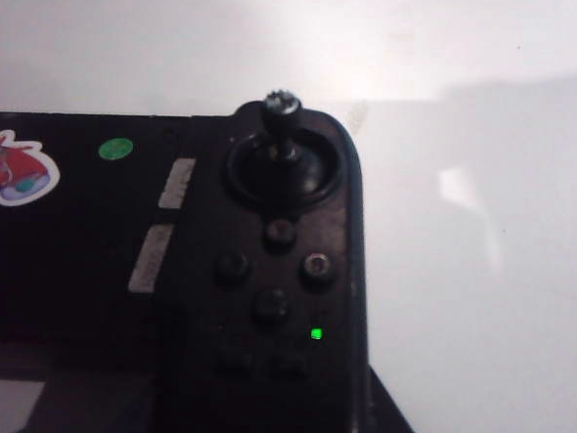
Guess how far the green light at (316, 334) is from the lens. 9 cm
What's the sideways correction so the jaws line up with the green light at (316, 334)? Right 1 cm
